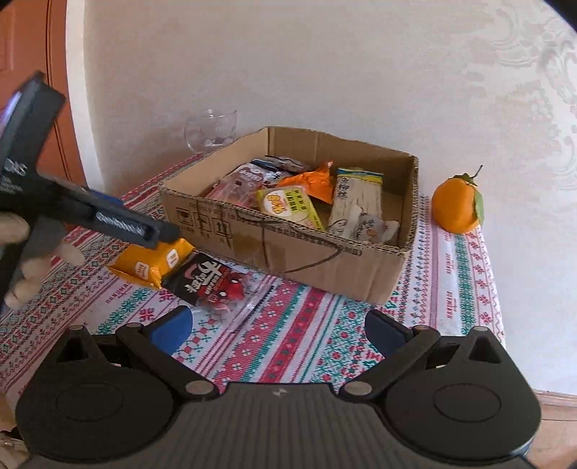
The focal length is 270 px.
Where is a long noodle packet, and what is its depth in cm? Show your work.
Location: (359, 188)
Edges: (333, 199), (381, 207)
Size in pixels = √((381 - 333)² + (207 - 199)²) = 49 px
Real size ≈ 6.1 cm
Distance from the camera = focal length × real size / size in pixels = 270 × 6.1 / 49 = 33.6 cm
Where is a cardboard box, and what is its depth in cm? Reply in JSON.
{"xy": [359, 271], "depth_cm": 20.6}
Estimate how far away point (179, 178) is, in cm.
28.4
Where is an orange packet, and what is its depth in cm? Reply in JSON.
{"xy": [141, 266], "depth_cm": 22.7}
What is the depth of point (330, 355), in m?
0.198
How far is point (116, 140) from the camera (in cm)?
68.0
